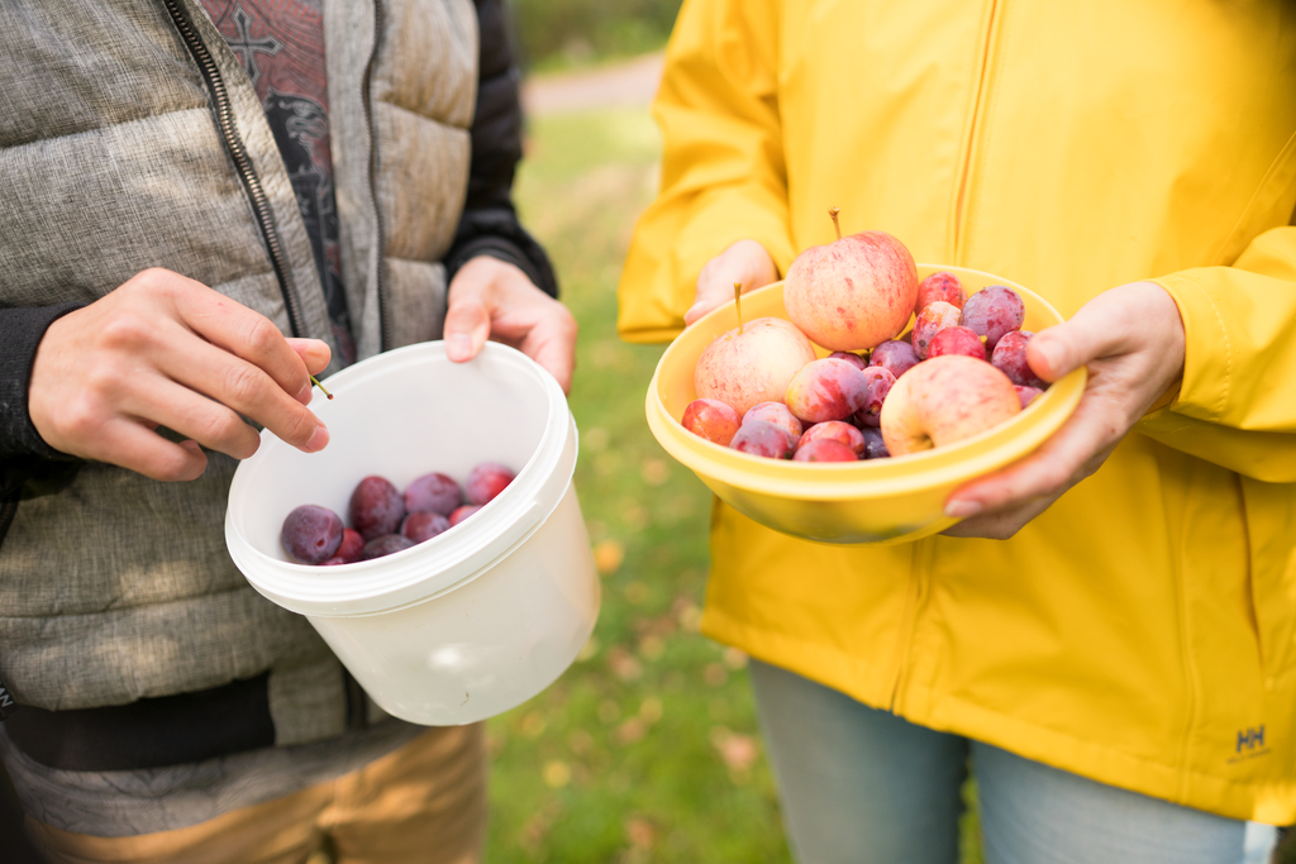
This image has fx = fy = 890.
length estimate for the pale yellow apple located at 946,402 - 67 mm
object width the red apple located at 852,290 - 79 mm
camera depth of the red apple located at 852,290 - 510 mm
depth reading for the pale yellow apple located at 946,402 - 431 mm
